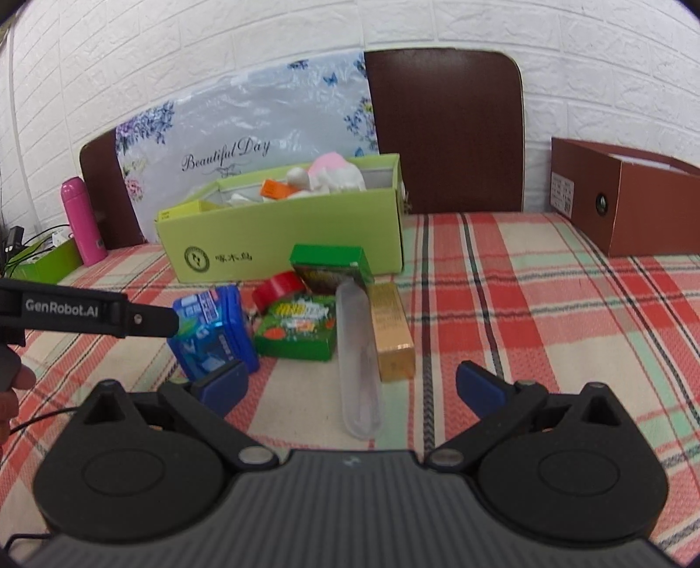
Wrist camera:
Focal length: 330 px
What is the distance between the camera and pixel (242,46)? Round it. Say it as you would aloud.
Thirty-eight centimetres.

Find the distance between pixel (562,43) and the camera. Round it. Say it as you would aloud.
Thirty centimetres.

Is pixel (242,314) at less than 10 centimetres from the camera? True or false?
False.

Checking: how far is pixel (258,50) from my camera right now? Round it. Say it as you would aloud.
Thirty-eight centimetres.

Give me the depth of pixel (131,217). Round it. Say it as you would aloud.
Fifty-four centimetres.

